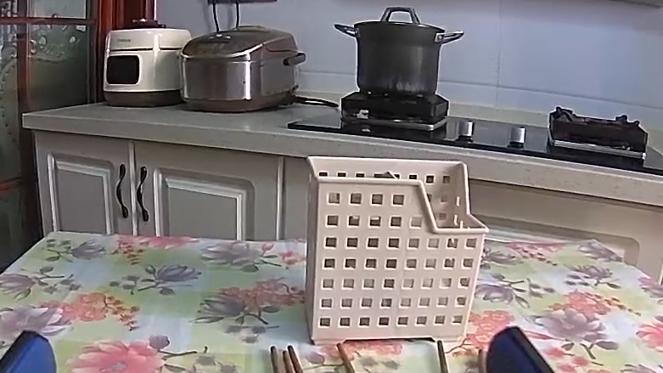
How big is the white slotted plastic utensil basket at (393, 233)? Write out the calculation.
True span ~ 16.1 cm
Edge pixels: (394, 337), (397, 159)
Span in the image = sqrt((397 - 394)**2 + (337 - 159)**2) = 178 px
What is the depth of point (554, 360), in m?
0.397
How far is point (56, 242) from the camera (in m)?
0.648
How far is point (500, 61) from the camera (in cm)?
129.5
